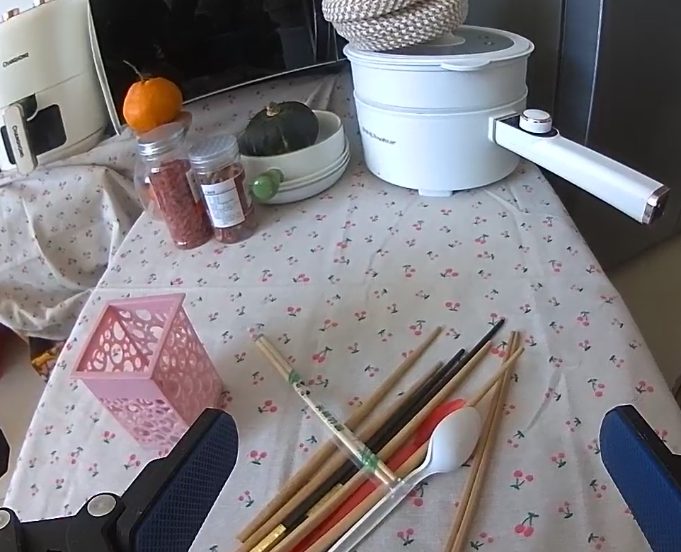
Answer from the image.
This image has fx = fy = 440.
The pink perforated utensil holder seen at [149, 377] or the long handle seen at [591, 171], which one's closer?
the pink perforated utensil holder
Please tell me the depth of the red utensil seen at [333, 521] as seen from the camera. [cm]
24.9 centimeters
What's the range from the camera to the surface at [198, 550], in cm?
24.7 centimeters
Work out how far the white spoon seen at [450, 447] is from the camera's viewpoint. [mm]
257 millimeters
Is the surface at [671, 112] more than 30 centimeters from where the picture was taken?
yep
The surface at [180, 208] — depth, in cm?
48.4 centimeters
